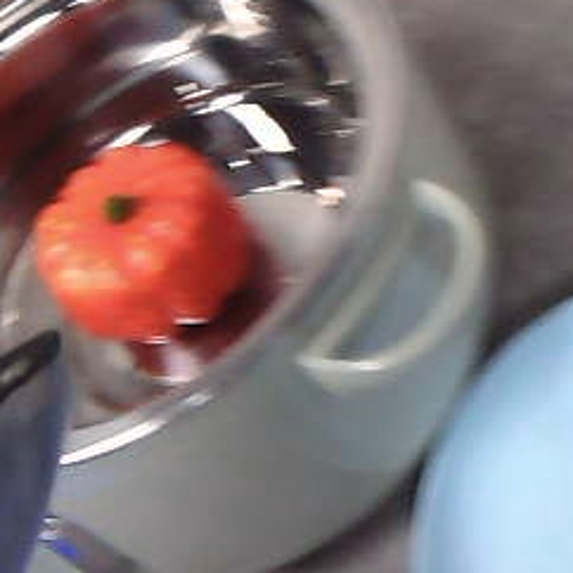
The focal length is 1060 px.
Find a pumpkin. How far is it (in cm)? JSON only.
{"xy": [140, 242], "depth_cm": 38.8}
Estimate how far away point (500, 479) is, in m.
0.397
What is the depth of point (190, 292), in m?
0.397
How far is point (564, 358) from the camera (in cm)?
40.6
